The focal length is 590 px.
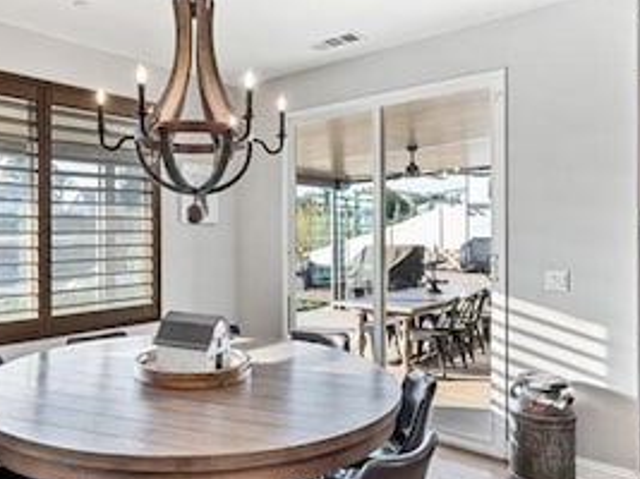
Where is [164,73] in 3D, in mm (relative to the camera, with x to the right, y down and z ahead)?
(-1272, -1337, 4622)

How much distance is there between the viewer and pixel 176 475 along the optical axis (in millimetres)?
1573

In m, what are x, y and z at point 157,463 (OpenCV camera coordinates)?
(-0.45, 0.60, 1.56)

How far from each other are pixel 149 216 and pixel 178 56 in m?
2.43

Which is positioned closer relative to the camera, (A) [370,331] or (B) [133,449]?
(B) [133,449]

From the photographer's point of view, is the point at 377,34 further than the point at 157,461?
Yes

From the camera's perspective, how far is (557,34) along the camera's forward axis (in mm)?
3611

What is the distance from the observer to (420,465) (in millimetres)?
1790

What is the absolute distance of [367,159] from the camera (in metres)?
4.53

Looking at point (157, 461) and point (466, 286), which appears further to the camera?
point (466, 286)

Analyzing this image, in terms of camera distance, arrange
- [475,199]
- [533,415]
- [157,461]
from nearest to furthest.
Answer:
[157,461] → [533,415] → [475,199]

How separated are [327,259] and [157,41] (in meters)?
2.11

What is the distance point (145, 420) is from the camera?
183cm

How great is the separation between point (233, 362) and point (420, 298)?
88.0 inches

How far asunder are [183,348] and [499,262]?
230cm

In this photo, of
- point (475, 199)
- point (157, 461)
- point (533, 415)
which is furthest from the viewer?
point (475, 199)

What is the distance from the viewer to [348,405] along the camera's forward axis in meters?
2.04

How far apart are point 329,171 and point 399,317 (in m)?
1.31

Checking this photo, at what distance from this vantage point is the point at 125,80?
4.32m

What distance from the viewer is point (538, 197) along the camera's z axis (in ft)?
12.2

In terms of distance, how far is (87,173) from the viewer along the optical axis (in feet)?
13.6

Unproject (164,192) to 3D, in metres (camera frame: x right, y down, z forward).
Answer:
(-1.27, -0.37, 4.61)

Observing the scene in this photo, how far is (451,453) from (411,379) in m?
1.65
